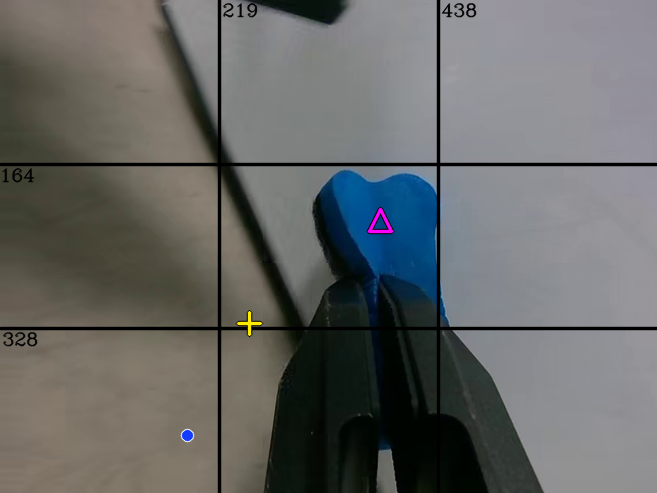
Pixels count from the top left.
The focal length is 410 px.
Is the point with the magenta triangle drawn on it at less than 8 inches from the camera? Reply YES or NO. YES
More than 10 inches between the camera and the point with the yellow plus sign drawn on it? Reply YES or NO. NO
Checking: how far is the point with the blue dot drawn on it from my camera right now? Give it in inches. 4.2 inches
